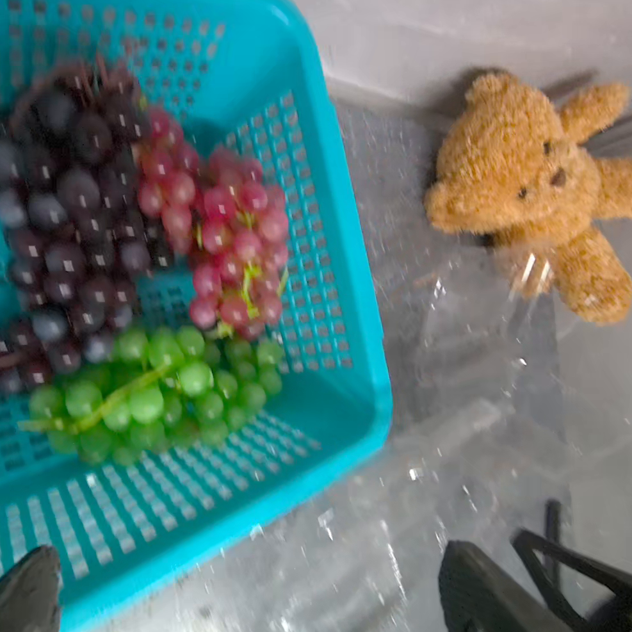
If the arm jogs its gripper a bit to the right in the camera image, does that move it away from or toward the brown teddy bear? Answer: toward
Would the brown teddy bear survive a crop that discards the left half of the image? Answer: yes
